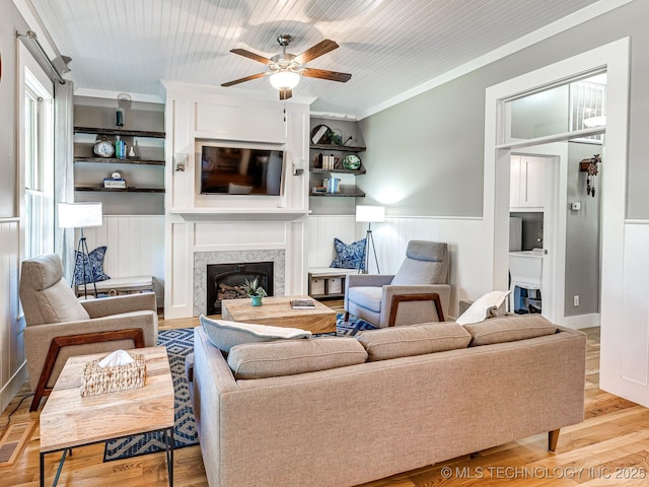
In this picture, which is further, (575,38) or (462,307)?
(462,307)

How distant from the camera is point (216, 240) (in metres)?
5.13

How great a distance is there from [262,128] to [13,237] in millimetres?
3101

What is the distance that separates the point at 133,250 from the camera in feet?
17.1

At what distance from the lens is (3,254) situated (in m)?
2.61

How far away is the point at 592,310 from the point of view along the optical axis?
4695 millimetres

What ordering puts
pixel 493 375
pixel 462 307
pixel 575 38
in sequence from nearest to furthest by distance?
pixel 493 375 → pixel 575 38 → pixel 462 307

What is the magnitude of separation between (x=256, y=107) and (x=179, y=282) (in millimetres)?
2355

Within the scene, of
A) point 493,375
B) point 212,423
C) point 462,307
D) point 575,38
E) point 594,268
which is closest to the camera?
point 212,423

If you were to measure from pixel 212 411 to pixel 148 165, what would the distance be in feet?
14.8

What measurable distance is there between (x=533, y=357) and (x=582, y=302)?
3303mm

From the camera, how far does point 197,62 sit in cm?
411

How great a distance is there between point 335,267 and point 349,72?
277 cm

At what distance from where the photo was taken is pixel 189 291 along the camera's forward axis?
16.4 feet

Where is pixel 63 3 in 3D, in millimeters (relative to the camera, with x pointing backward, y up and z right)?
(-2986, 1735, -1889)

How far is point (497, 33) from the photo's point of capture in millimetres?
3453

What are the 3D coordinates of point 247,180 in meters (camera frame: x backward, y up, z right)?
(-5.20, 0.80, -0.97)

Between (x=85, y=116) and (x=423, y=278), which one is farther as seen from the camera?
(x=85, y=116)

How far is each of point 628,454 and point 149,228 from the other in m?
5.13

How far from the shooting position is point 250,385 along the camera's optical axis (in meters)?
1.49

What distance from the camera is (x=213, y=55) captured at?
3.93 metres

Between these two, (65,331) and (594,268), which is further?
(594,268)

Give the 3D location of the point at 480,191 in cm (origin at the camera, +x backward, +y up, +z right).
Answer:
(-408, 52, 154)
